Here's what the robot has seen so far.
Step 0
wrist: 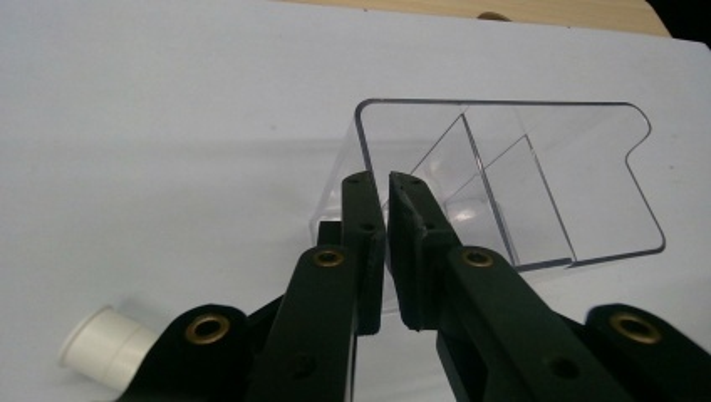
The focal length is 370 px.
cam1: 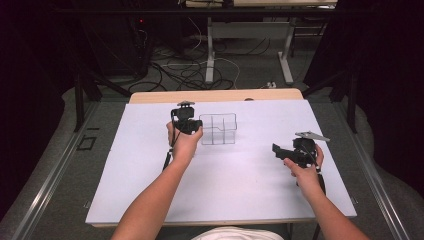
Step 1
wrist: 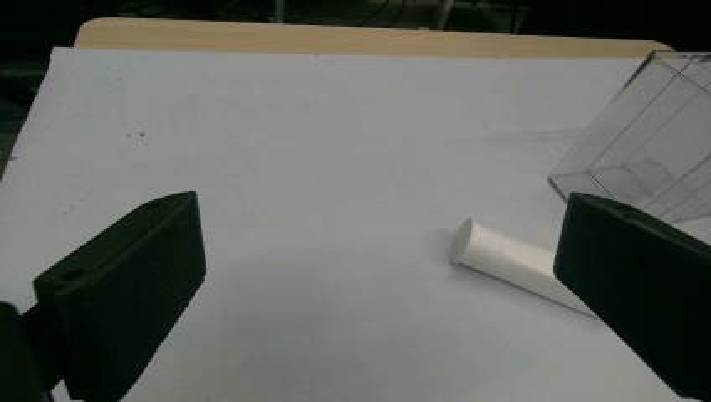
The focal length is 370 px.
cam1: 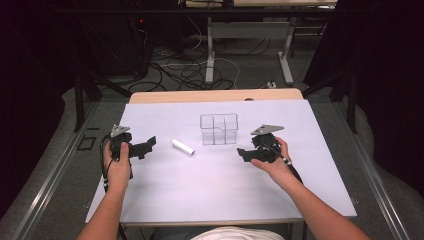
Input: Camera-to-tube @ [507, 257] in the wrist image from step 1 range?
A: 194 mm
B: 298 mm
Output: A
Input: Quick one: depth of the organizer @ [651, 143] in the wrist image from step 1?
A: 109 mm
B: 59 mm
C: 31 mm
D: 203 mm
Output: D
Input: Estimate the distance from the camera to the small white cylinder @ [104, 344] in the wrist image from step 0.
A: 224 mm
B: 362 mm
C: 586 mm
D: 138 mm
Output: D
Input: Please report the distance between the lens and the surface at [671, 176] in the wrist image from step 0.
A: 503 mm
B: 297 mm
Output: B
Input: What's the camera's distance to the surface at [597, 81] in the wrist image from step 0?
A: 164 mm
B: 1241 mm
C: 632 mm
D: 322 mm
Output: D
